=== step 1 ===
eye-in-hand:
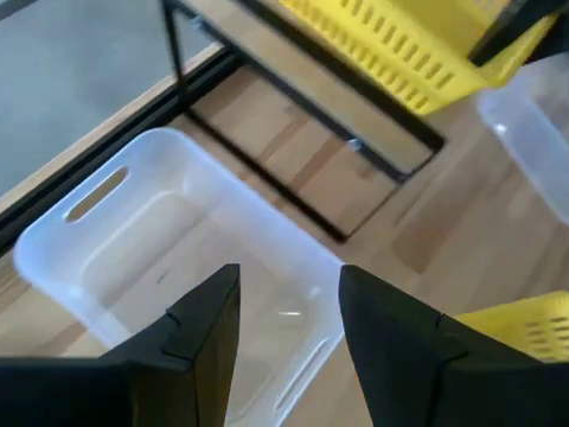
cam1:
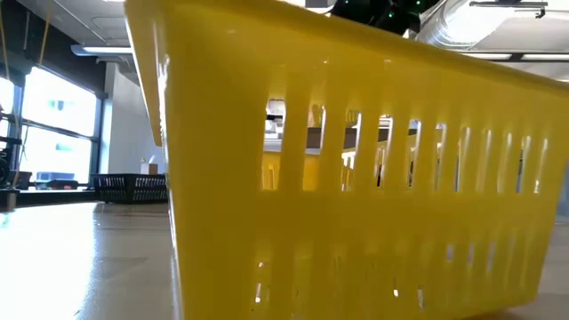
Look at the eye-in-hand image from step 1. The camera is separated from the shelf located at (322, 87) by 9.0 inches.
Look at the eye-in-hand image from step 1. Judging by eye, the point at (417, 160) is 8.1 inches from the camera.
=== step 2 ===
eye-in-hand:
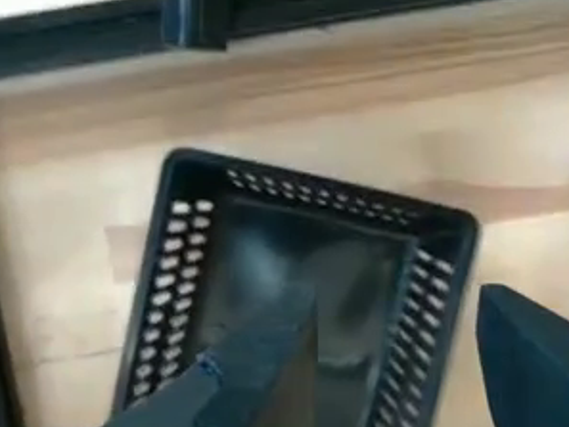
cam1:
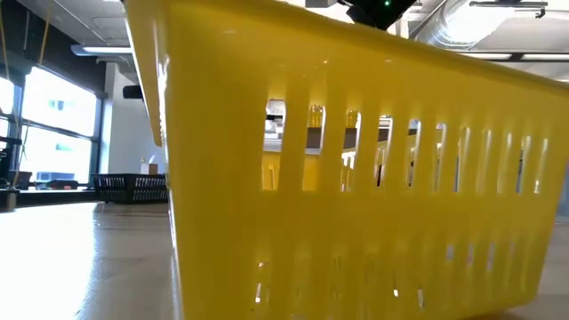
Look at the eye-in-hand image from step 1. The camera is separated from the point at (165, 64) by 59.4 inches.
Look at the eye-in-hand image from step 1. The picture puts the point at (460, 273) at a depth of 14.3 inches.
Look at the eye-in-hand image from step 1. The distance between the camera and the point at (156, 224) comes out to 13.2 inches.
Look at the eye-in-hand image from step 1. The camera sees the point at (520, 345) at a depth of 13.6 inches.
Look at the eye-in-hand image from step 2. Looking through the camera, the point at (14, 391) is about 11.2 inches away.
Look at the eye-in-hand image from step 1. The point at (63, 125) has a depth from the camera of 52.4 inches.
